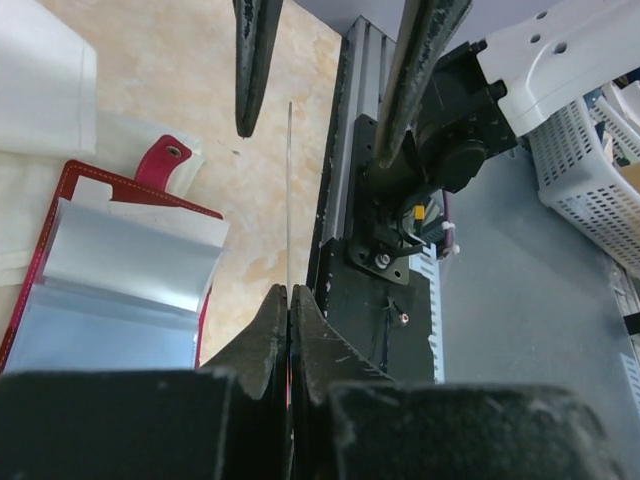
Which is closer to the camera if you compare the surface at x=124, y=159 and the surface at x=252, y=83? surface at x=252, y=83
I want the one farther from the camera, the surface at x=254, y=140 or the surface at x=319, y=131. surface at x=319, y=131
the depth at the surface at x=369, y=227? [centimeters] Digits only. 39.9
